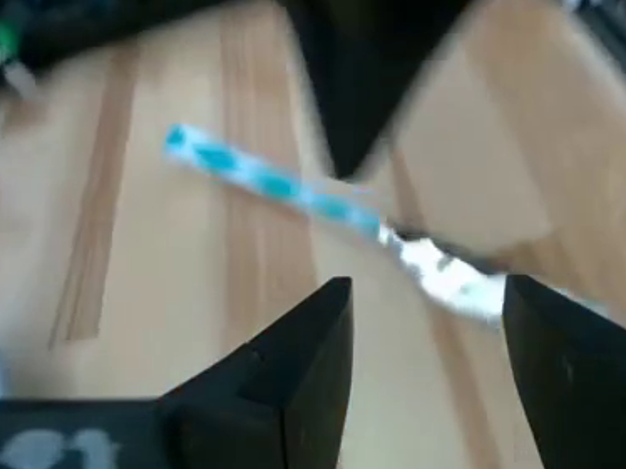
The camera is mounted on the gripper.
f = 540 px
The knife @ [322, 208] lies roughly 5.1 inches from the fingertips.
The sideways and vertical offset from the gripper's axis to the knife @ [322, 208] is 1.4 inches left and 1.0 inches down.
